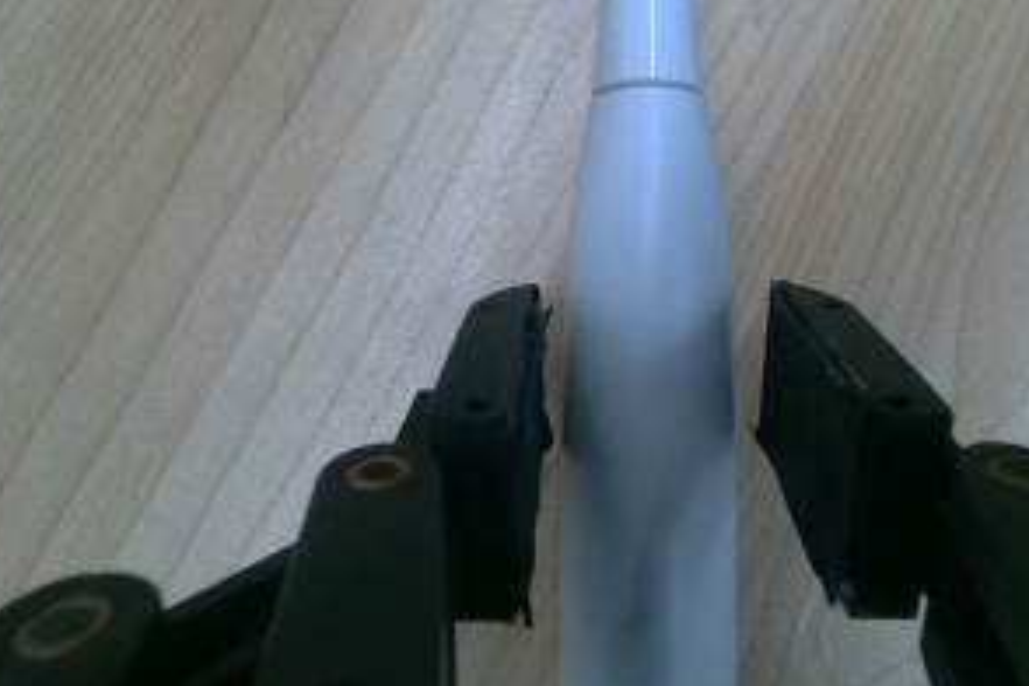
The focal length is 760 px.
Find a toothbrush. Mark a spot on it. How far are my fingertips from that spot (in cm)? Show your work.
Where the fingertips would meet: pixel (642, 355), depth: about 11.4 cm
Toothbrush: pixel (652, 456), depth: about 9.0 cm
Forward = object depth - fingertip depth = 9.0 - 11.4 = -2.4 cm
Right of the fingertips: about -0.1 cm
Down from the fingertips: about 1.1 cm
Distance = sqrt(forward^2 + right^2 + down^2) = sqrt((-2.4)^2 + (-0.1)^2 + 1.1^2) = 2.6 cm
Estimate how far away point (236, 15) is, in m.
0.12
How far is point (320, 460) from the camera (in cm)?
12.2
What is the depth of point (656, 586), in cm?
9.1
